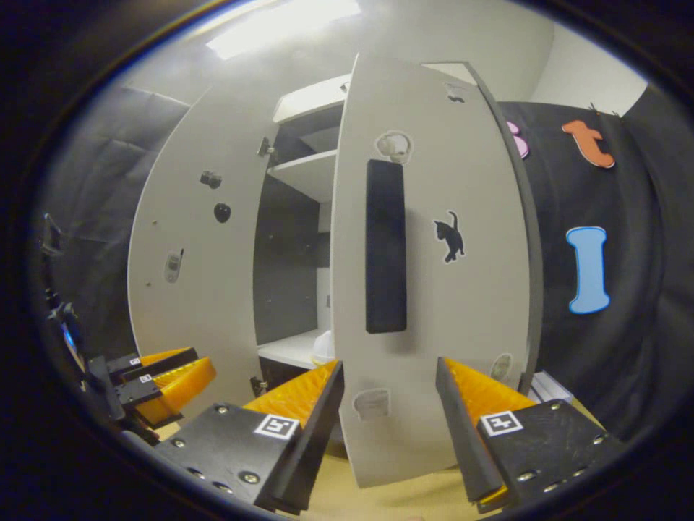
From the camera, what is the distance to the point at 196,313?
1.029 ft

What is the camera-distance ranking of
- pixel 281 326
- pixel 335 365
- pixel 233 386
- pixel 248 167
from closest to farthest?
1. pixel 335 365
2. pixel 233 386
3. pixel 248 167
4. pixel 281 326

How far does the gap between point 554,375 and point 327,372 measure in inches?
31.49

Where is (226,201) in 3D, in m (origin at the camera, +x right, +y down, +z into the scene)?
(-0.232, -0.124, 0.386)

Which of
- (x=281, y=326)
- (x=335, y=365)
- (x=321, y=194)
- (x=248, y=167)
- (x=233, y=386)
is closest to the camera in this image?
(x=335, y=365)

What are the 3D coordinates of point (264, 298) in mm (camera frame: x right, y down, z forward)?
(-184, 92, 486)

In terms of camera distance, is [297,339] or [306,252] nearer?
[297,339]

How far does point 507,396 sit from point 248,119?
2.055 ft

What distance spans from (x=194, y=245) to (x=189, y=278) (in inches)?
2.36

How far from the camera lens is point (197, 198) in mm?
323

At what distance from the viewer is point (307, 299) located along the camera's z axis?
0.65m

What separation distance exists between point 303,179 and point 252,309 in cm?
36.2

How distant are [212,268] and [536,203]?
2.833 ft

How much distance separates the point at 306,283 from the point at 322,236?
0.557 ft

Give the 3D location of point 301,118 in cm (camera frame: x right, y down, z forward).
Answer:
(-13.6, -40.5, 48.0)

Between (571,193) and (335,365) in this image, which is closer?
(335,365)

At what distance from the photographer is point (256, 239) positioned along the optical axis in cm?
47.3

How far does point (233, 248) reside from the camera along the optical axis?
1.334 feet

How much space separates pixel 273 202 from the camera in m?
0.53

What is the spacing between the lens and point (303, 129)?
0.53 m

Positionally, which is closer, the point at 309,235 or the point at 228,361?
the point at 228,361

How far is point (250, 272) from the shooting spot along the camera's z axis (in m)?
0.45

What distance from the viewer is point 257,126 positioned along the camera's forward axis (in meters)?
0.43
